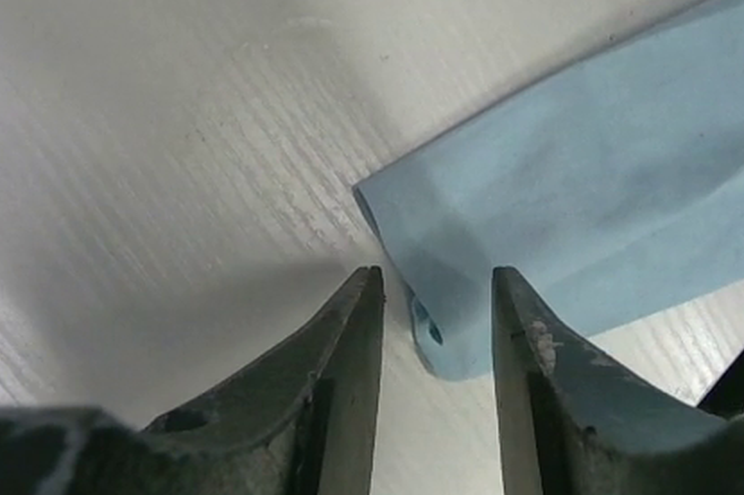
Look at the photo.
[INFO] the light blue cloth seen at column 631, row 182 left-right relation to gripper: right
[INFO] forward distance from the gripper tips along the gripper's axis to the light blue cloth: 1.7in
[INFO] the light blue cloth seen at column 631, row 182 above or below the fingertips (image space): above
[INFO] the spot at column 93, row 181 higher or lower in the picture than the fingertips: higher
